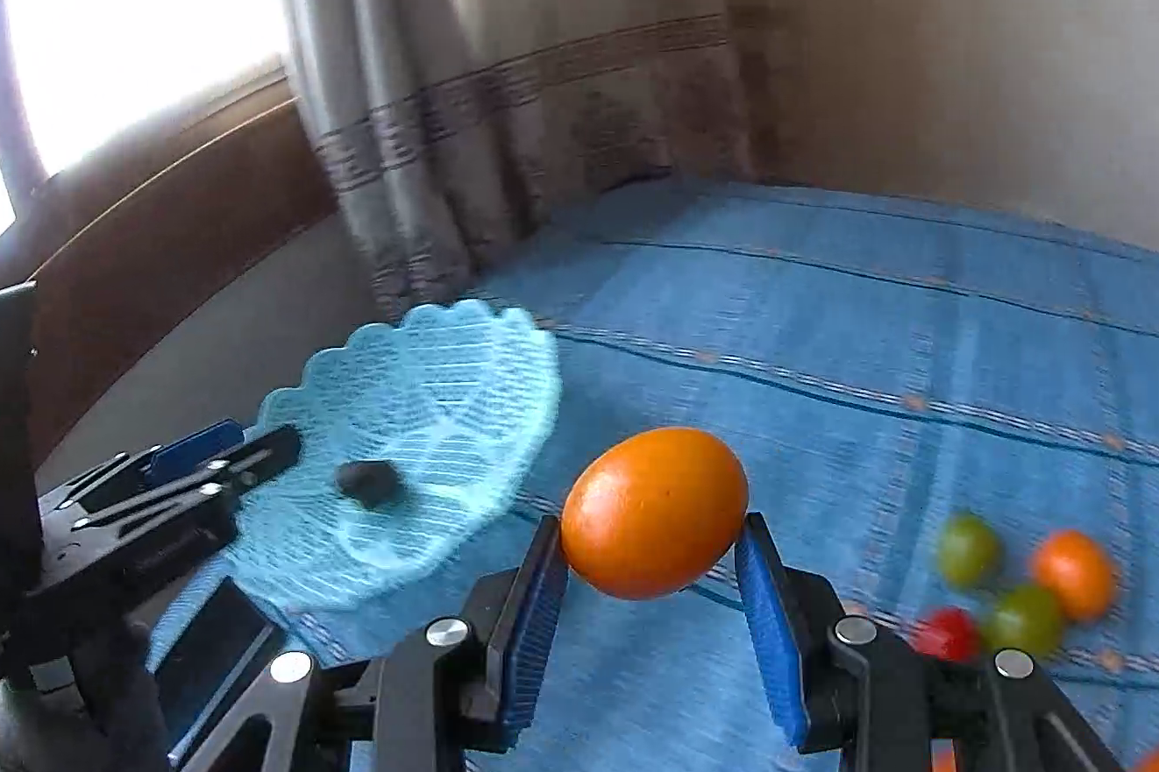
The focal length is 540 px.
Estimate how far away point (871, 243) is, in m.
0.404
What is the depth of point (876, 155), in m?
0.977
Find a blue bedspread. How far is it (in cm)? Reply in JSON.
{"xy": [898, 364], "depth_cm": 29.9}
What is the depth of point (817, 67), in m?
0.921
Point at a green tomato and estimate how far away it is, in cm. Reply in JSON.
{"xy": [970, 550], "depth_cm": 18.6}
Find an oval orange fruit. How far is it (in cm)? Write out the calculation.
Position in the image: (658, 507)
Edges: (586, 580), (723, 443)
Span in pixels = √((723 − 586)² + (580 − 443)²) = 194 px
True span ≈ 4.2 cm
Depth = focal length × true span / span in pixels = 540 × 4.2 / 194 = 11.7 cm
